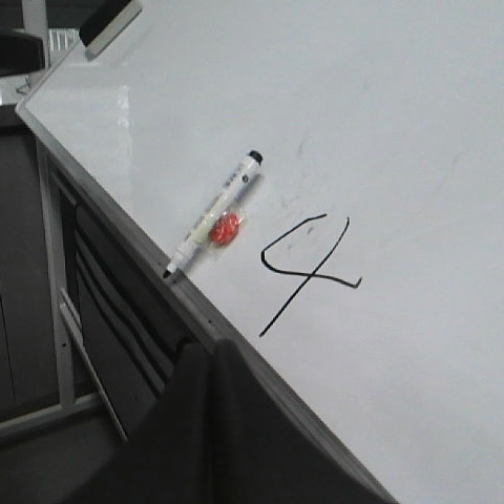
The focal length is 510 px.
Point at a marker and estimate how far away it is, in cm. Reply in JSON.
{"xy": [239, 181], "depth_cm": 42.9}
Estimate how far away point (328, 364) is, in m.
0.322
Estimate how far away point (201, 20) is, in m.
0.662
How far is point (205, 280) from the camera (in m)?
0.424
